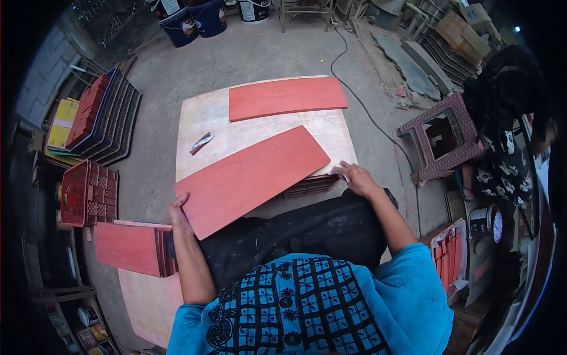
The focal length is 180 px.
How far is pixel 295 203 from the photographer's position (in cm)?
84.0

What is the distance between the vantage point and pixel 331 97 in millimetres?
565

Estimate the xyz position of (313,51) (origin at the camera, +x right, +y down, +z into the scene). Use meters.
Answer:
(0.197, -0.936, 1.054)

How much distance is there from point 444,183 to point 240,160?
1.299 meters

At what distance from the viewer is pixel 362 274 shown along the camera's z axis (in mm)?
221

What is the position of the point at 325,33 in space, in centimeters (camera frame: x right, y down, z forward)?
(33.2, -123.6, 112.0)

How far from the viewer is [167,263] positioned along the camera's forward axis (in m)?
0.428

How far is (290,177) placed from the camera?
0.470 m

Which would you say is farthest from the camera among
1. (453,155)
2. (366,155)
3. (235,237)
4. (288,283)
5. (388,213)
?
(366,155)

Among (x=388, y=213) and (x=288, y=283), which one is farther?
(x=388, y=213)

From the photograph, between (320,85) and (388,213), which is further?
(320,85)

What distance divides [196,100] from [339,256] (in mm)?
740

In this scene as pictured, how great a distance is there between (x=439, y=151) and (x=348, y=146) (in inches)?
34.65

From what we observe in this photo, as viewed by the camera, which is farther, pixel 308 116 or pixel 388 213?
pixel 308 116

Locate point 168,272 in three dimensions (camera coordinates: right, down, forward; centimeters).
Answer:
(-36.0, 27.7, 42.0)

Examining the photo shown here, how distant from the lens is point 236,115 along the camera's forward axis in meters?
0.573

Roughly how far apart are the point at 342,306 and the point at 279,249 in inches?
10.06

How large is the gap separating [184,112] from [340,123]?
59.6cm

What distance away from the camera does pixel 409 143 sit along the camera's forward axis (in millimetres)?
901

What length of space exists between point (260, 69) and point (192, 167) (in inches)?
34.07

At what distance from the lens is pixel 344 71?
1.015 meters

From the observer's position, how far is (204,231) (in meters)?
0.355

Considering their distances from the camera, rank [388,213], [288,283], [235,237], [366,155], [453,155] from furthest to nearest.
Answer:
[366,155], [453,155], [235,237], [388,213], [288,283]
